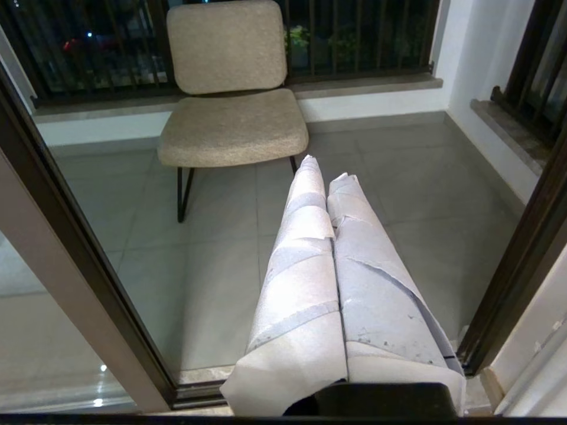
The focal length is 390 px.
distance camera the spot at pixel 357,136
2.2 meters

In terms of distance from the camera, does the spot at pixel 78,56 exceed the spot at pixel 504,71?
Yes

The spot at pixel 71,56 nearer to the lens than the spot at pixel 202,283?
No

